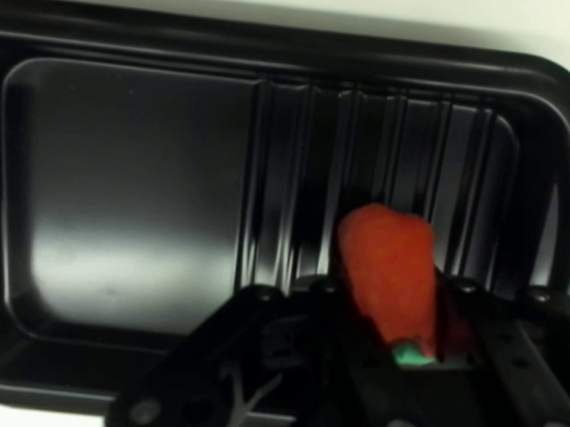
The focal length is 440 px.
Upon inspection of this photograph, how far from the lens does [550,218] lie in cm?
15.2

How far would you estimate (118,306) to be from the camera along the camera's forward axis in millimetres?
195

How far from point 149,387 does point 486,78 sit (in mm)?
132

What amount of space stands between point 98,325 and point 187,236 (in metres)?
0.060

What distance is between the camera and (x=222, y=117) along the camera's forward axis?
0.566 ft

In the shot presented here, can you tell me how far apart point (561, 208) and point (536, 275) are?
2.6cm

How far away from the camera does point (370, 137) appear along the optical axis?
171 mm

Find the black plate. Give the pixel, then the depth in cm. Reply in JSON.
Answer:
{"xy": [133, 178], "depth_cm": 18.1}

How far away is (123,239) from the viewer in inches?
7.37

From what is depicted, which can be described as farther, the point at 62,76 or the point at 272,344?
the point at 62,76

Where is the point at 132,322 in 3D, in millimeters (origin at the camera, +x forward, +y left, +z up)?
(196, 69, -49)

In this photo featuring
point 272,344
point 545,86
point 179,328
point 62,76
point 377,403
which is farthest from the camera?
point 179,328

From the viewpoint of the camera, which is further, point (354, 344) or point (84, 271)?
point (84, 271)

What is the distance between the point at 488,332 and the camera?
97 mm

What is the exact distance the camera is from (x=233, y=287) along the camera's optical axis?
19.0cm

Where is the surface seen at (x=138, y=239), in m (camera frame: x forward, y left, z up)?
(0.187, 0.063, -0.011)

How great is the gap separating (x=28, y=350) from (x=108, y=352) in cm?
3.3

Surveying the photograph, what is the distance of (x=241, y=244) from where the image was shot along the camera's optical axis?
0.606ft
